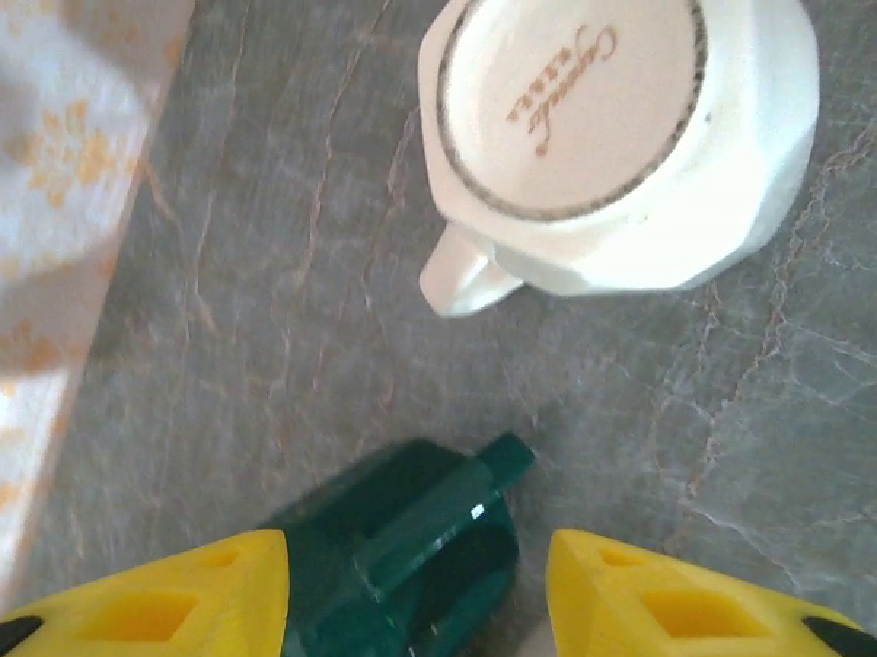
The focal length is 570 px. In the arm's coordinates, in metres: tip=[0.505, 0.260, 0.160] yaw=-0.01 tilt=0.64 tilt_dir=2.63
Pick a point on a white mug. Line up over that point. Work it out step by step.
White mug: at (631, 131)
Where the gripper would land: (624, 389)
Error right in the picture ≈ 0.024 m
Error up in the picture ≈ 0.068 m
Picture right, in the arm's axes = (cos(yaw), sin(yaw)) = (cos(-0.01), sin(-0.01)) = (1.000, -0.010)
Picture up, in the arm's axes = (-sin(yaw), cos(yaw)) = (0.010, 1.000)
Move = error right · picture right + error up · picture up = 0.024 · (1.000, -0.010) + 0.068 · (0.010, 1.000) = (0.025, 0.068) m
Target = tip + move = (0.505, 0.260) + (0.025, 0.068) = (0.530, 0.328) m
Length of the move = √(0.025² + 0.068²) = 0.072 m
Lined up before the move (within 0.02 m)? 0.072 ≥ 0.02, so no
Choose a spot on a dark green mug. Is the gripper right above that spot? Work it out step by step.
Dark green mug: at (398, 539)
Where the gripper would land: (624, 389)
Error right in the picture ≈ -0.046 m
Error up in the picture ≈ -0.036 m
Picture right, in the arm's axes = (cos(yaw), sin(yaw)) = (cos(-0.01), sin(-0.01)) = (1.000, -0.010)
Picture up, in the arm's axes = (-sin(yaw), cos(yaw)) = (0.010, 1.000)
Move = error right · picture right + error up · picture up = -0.046 · (1.000, -0.010) + (-0.036) · (0.010, 1.000) = (-0.046, -0.036) m
Target = tip + move = (0.505, 0.260) + (-0.046, -0.036) = (0.459, 0.224) m
Length of the move = √((-0.046)² + (-0.036)²) = 0.058 m
Lined up (within 0.02 m)? 0.058 ≥ 0.02, so no
